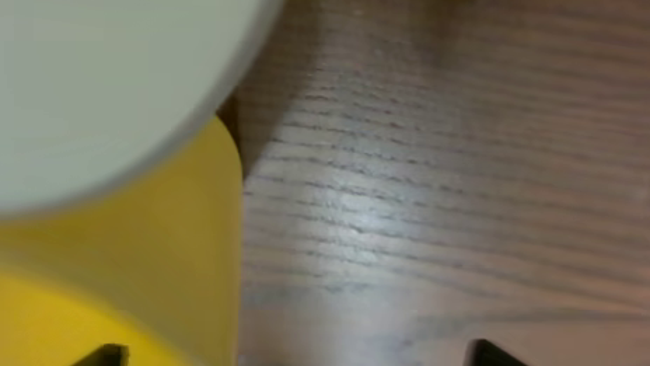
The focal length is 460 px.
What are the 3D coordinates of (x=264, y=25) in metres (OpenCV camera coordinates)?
(-0.016, -0.041, 0.120)

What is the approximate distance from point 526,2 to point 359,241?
0.279ft

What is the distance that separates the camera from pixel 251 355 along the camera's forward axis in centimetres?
19.2

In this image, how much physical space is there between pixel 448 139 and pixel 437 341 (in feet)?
0.30

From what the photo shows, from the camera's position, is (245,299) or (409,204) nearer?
(409,204)

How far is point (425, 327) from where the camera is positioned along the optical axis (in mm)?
181

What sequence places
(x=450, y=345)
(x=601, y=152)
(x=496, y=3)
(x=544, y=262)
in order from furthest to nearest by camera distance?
(x=450, y=345)
(x=544, y=262)
(x=601, y=152)
(x=496, y=3)

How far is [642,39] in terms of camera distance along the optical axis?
0.404 feet

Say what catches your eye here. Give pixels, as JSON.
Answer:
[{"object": "white round dish", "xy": [31, 65]}]

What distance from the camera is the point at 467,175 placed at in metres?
0.14

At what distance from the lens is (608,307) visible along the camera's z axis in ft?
0.57

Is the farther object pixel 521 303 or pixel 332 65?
pixel 521 303

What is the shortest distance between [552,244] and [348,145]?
0.08 m

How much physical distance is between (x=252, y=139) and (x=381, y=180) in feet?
0.14

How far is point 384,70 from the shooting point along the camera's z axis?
0.415ft

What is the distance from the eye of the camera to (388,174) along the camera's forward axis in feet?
0.47

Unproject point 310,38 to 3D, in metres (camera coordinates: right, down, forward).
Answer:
(-0.004, -0.038, 0.122)

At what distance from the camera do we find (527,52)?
0.408 ft
